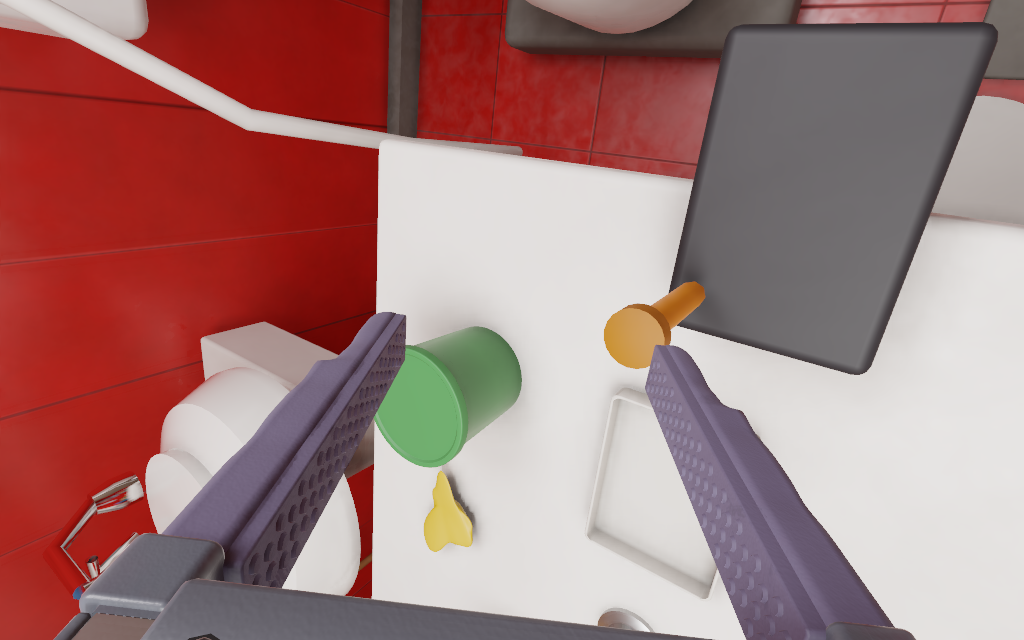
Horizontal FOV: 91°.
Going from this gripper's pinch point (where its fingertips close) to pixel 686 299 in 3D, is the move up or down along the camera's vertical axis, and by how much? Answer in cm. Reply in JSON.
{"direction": "up", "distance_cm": 2.2}

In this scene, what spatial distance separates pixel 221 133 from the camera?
3.837 feet

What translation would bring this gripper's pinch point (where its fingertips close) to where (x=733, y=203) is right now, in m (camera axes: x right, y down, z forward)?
(0.126, -0.079, 0.130)

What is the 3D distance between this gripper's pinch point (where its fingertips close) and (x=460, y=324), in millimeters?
381

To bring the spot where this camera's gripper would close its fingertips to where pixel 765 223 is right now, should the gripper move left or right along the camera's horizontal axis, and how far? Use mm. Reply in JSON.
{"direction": "right", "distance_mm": 141}

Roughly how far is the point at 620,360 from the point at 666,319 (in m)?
0.027

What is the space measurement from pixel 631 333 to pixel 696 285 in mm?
101

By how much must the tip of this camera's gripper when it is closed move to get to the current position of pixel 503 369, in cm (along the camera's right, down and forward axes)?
(-1.3, 3.7, 31.9)

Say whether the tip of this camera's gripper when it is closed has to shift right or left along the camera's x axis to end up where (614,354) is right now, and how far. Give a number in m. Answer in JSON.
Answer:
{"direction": "right", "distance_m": 0.041}

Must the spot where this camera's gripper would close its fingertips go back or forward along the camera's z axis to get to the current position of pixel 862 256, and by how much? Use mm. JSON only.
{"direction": "forward", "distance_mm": 102}

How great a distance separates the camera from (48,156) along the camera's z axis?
0.930m

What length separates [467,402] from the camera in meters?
0.435

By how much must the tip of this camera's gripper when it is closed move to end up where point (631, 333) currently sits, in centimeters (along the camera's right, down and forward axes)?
(4.7, -0.5, 5.2)

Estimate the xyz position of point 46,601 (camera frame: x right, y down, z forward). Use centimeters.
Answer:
(-104.2, 63.0, 113.0)

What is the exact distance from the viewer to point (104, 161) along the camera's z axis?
1.001 metres

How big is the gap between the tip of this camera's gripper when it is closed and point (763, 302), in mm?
199

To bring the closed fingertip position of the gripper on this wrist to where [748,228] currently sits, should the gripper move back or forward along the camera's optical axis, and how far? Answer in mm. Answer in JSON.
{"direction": "forward", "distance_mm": 129}

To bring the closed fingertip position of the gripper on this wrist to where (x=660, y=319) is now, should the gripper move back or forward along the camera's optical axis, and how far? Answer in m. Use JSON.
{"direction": "forward", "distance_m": 0.051}

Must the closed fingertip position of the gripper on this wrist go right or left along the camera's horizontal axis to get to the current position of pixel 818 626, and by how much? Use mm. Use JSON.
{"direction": "right", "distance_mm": 39}
